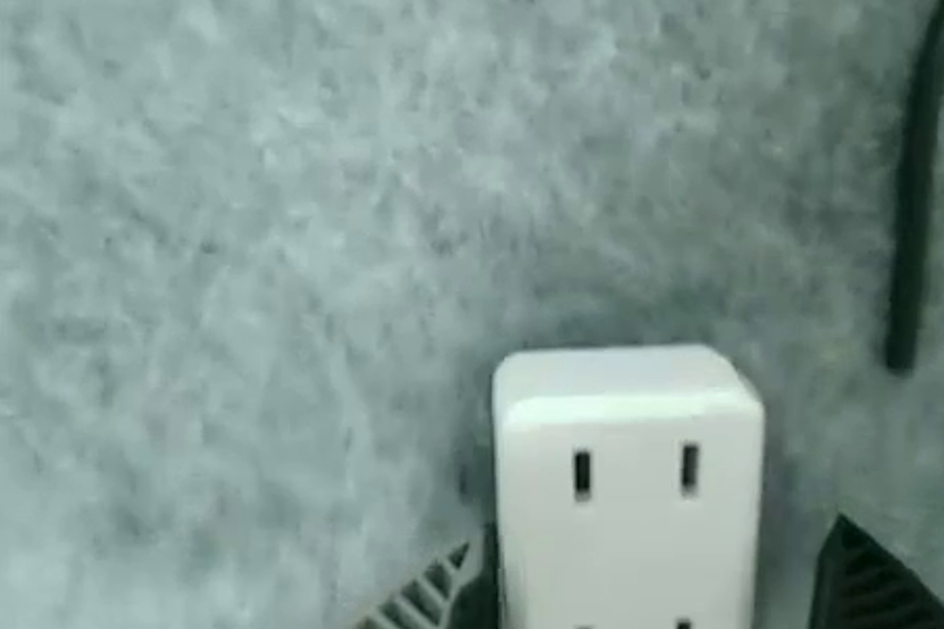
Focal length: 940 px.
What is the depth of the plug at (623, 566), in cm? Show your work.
True span ≈ 2.8 cm
Opposite edges: (503, 566), (753, 566)
Span in the image = 753 - 503 = 250 px
Depth = focal length · true span / span in the image = 940 · 2.8 / 250 = 10.5 cm
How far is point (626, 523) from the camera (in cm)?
10.4
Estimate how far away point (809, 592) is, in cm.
13.6
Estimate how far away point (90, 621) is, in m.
0.124
